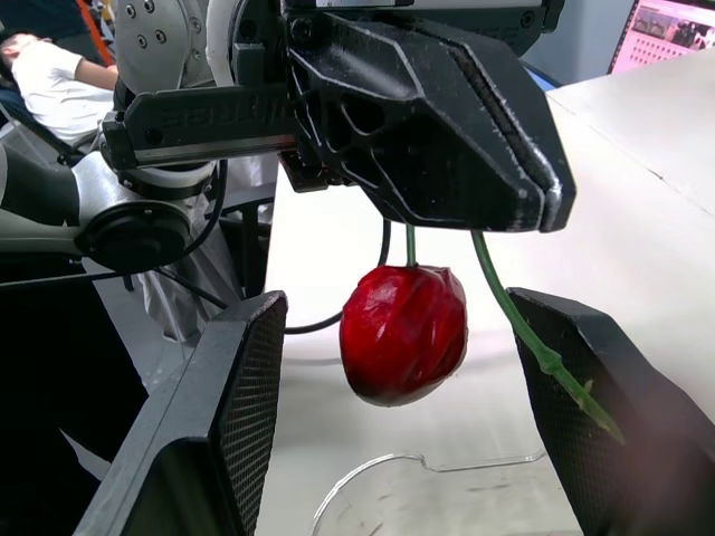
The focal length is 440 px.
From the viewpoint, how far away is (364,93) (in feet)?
0.227

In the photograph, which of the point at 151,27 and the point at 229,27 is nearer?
the point at 229,27

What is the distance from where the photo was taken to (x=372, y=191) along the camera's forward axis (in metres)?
0.085

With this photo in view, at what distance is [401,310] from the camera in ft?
0.272

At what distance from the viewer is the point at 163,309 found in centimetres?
115.4

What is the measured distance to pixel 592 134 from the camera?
0.493m

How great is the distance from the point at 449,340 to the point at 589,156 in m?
0.456

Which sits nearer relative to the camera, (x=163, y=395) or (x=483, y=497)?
(x=163, y=395)

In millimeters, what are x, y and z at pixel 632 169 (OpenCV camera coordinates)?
(270, -98, 426)

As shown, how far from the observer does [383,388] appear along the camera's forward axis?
0.084m

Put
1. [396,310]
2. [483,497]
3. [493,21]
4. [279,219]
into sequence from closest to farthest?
[396,310] < [493,21] < [483,497] < [279,219]

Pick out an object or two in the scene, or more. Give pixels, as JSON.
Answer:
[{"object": "green cherry stem", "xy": [525, 335]}]

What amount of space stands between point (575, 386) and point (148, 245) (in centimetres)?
27.6

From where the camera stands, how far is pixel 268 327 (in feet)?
0.298

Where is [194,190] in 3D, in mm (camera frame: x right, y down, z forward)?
(-105, -50, 281)

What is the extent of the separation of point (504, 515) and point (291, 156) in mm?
207

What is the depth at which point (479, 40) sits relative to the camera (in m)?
0.066
